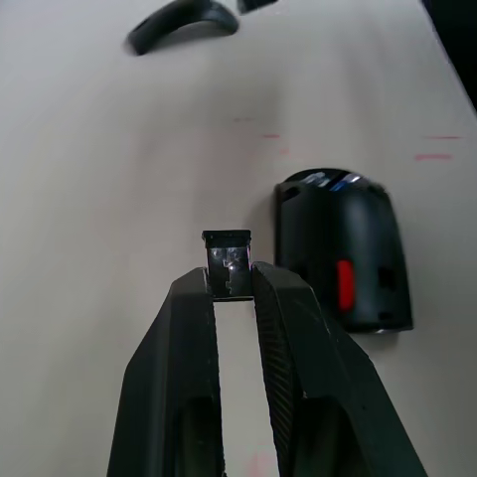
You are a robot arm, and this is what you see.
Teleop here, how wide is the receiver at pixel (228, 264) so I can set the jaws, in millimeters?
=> Looks like 11 millimeters.
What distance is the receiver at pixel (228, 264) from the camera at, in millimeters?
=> Roughly 101 millimeters.
